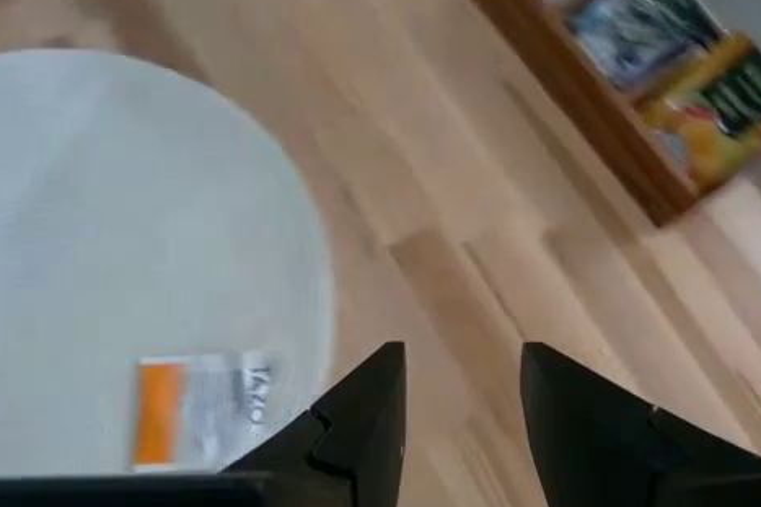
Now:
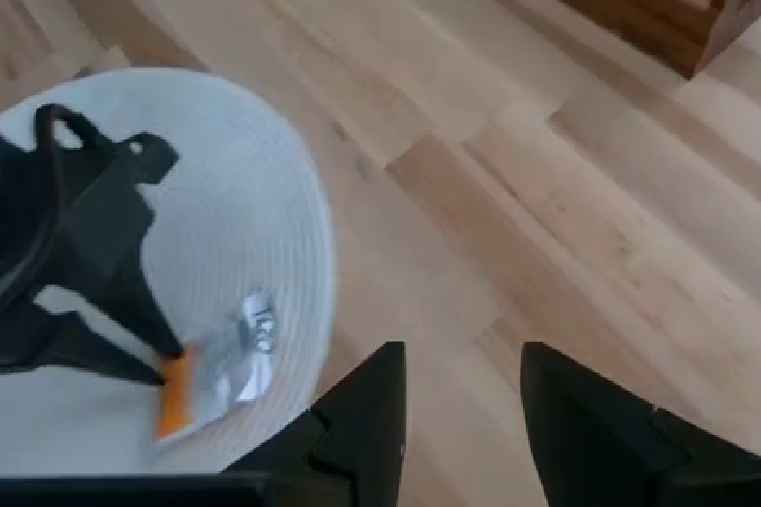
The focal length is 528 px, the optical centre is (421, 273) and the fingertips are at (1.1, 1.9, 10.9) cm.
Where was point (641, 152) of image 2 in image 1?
[610, 288]
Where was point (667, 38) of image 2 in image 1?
[652, 194]
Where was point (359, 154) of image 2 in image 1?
[365, 224]
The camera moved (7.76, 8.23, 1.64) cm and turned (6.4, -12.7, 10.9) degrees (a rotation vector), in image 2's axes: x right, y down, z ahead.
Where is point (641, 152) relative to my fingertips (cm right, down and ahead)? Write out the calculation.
Same point in image 1: (610, 288)
Lens distortion: small
Corrected for the turn = (610, 288) rotated by (-6.4, 12.7, -10.9) degrees = (762, 300)
Shift in y = 300 - 152 = 148 px
Pixels from centre = 300 - 273 = 27 px
Depth = (focal length * move down - pixels from centre * move ahead) / shift = (528 * 8.23 - 27 * 1.64) / 148 = (4345.44 - 44.28) / 148 = 4301.16 / 148 = 29.1 cm
Right of the camera = (x - centre x) * depth / focal length = (641 - 421) * 29.1 / 528 = 12.1 cm
Down from the camera = (y - centre y) * depth / focal length = (152 - 273) * 29.1 / 528 = -6.7 cm
Offset = (right, down, depth) - fingertips = (12.1, -6.7, 29.1) - (1.1, 1.9, 10.9) = (11.0, -8.6, 18.2) cm
Between the fingers? no
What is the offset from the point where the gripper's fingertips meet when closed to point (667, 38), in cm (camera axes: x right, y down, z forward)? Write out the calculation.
Same point in image 1: (652, 194)
Lens distortion: small
Corrected for the turn = (652, 194) rotated by (-6.4, 12.7, -10.9) degrees = (786, 188)
Shift in y = 188 - 38 = 150 px
Pixels from centre = 188 - 273 = -85 px
Depth = (focal length * move down - pixels from centre * move ahead) / shift = (528 * 8.23 - (-85) * 1.64) / 150 = (4345.44 - (-139.4)) / 150 = 4484.84 / 150 = 29.9 cm
Right of the camera: about 14.1 cm
Down from the camera: about -13.5 cm
Offset = (right, down, depth) - fingertips = (14.1, -13.5, 29.9) - (1.1, 1.9, 10.9) = (13.0, -15.4, 19.0) cm
Between the fingers? no
